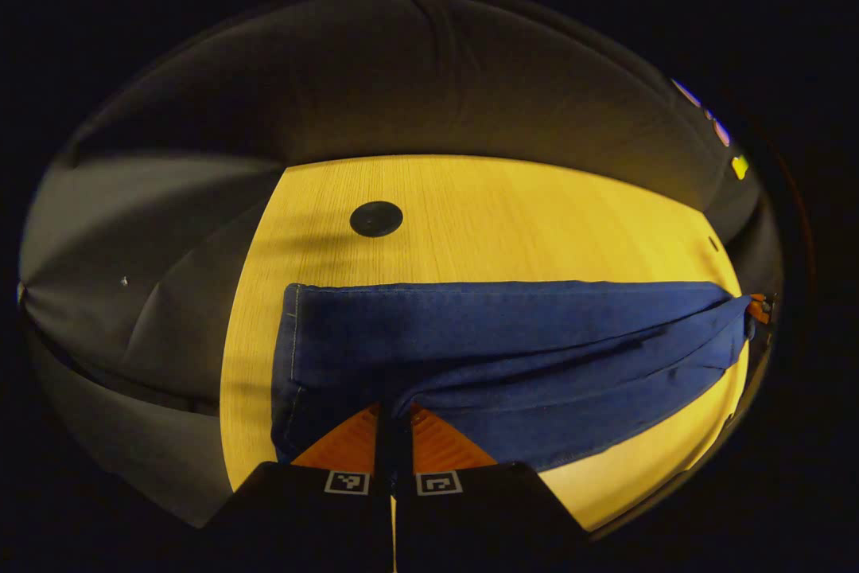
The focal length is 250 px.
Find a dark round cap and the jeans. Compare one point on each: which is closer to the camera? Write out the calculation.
Dark round cap: pixel (376, 218), depth ≈ 23.7 cm
Jeans: pixel (493, 350), depth ≈ 17.6 cm
Depths: 17.6 < 23.7
Closer: jeans
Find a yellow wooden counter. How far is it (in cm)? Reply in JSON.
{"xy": [525, 215], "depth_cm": 23.4}
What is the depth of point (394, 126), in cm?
22.1
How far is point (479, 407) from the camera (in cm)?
15.5
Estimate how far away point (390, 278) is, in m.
0.214
